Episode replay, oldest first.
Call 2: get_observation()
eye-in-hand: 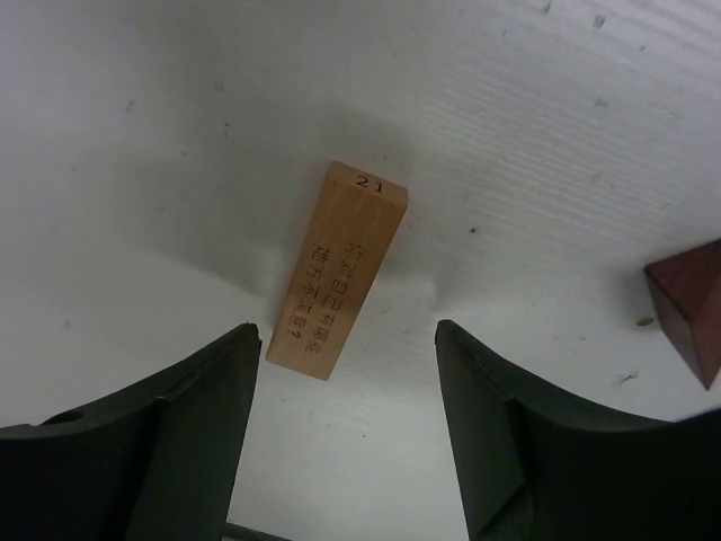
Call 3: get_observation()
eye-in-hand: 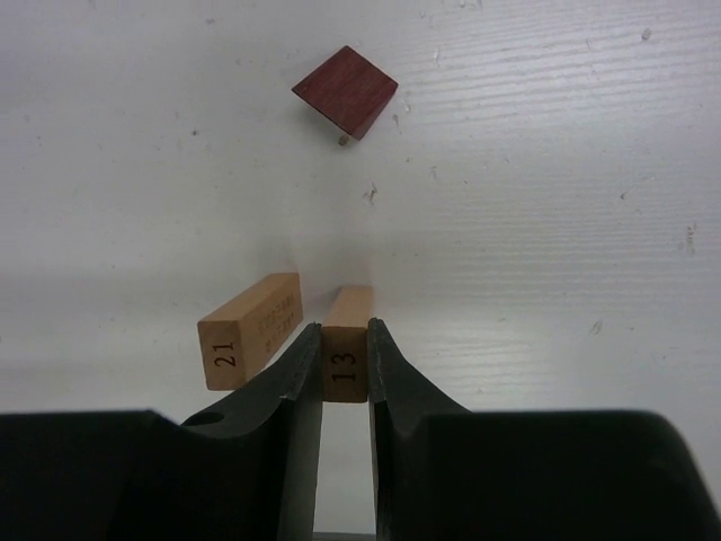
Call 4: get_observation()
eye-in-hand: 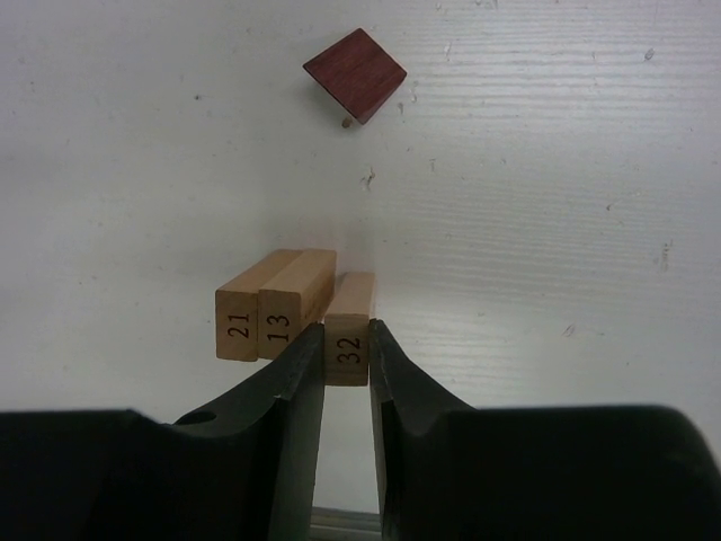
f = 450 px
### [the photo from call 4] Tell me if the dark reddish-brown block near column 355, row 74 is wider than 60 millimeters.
no

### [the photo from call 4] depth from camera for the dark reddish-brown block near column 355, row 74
Depth: 179 millimeters.

